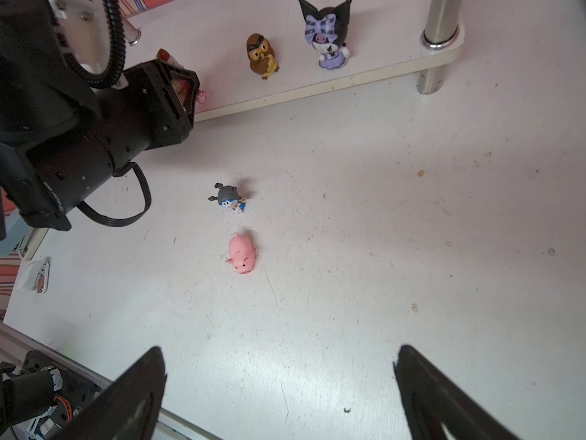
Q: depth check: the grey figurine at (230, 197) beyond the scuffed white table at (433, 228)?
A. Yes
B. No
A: A
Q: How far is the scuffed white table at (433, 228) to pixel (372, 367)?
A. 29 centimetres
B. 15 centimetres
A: B
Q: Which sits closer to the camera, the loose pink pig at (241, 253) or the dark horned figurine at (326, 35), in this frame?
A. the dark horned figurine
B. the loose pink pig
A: A
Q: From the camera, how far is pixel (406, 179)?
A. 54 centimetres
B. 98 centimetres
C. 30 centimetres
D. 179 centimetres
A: C
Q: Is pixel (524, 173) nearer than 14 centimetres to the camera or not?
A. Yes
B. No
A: B
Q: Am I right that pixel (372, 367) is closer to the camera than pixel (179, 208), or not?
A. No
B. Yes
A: B
